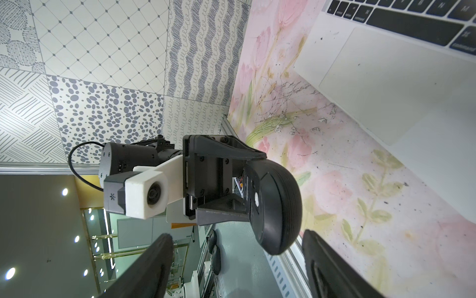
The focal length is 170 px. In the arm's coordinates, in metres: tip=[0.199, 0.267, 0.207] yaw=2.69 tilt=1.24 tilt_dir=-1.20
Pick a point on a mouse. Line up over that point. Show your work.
Mouse: pixel (278, 201)
Where the gripper would land: (275, 235)
Error right in the picture ≈ 0.005 m
Error up in the picture ≈ 0.020 m
Picture right, in the arm's axes = (cos(yaw), sin(yaw)) = (cos(2.69), sin(2.69)) = (-0.900, 0.436)
Picture up, in the arm's axes = (-sin(yaw), cos(yaw)) = (-0.436, -0.900)
Move = error right × picture right + error up × picture up = 0.005 × (-0.900, 0.436) + 0.020 × (-0.436, -0.900) = (-0.013, -0.016) m
New position = tip + move = (0.199, 0.267) + (-0.013, -0.016) = (0.186, 0.251) m
Length of the move = √((-0.013)² + (-0.016)²) = 0.021 m
Lined up before the move (within 0.02 m)? 0.021 ≥ 0.02, so no
